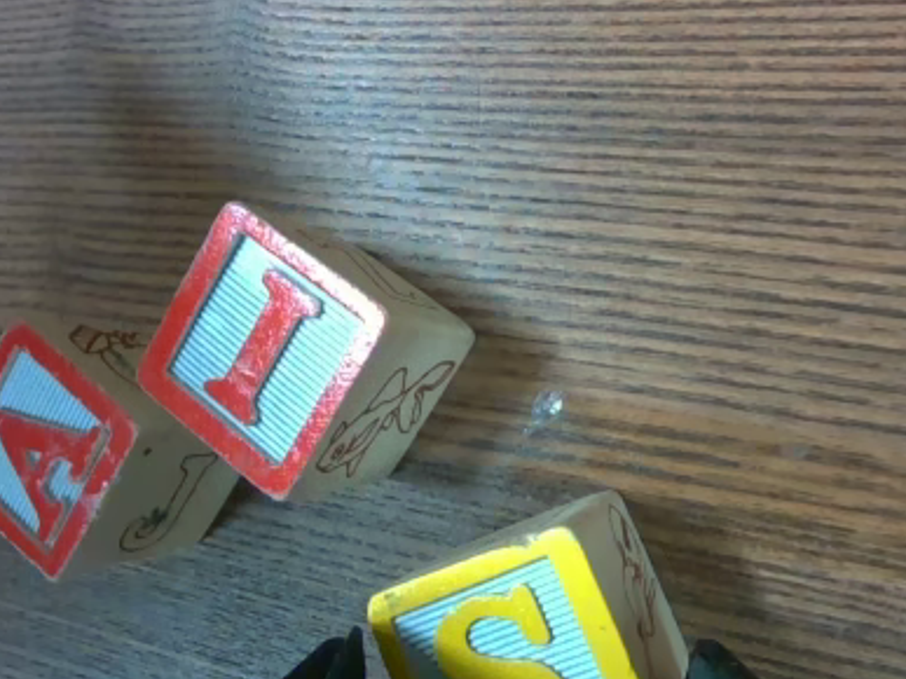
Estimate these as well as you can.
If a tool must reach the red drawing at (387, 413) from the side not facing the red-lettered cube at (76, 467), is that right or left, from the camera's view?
right

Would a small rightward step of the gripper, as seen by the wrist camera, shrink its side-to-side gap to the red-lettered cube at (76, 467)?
no

